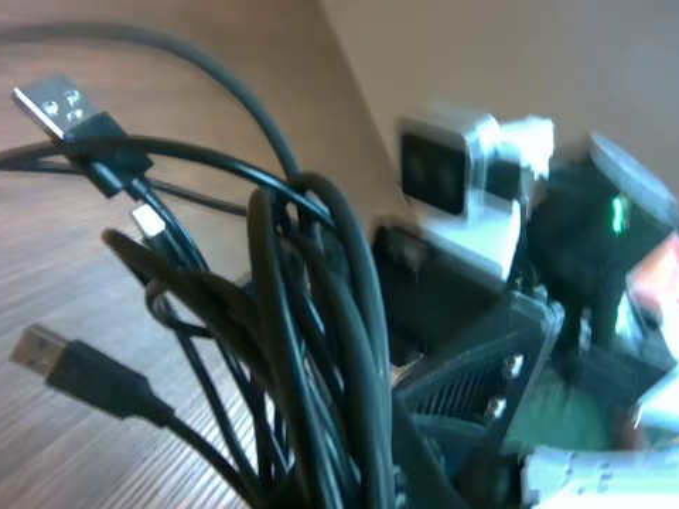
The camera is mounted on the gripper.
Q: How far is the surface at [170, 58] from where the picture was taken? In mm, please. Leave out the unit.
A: 437
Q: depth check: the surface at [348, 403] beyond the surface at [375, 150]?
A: no
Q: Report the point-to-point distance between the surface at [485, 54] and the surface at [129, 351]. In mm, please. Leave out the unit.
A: 713
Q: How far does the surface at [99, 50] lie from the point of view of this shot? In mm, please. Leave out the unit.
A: 370
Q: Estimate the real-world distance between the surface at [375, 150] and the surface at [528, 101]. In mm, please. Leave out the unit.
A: 275
